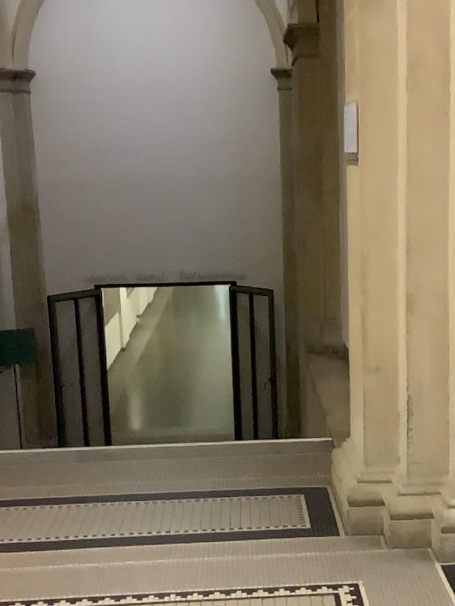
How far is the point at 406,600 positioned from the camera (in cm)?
381

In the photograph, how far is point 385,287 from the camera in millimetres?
4401

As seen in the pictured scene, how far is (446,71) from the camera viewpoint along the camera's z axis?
4.06 meters

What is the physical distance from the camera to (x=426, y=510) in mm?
4296

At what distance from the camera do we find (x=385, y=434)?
14.8 feet

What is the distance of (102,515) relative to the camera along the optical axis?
4757 mm

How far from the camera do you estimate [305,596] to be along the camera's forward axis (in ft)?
12.8

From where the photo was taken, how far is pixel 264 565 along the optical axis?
4213 millimetres
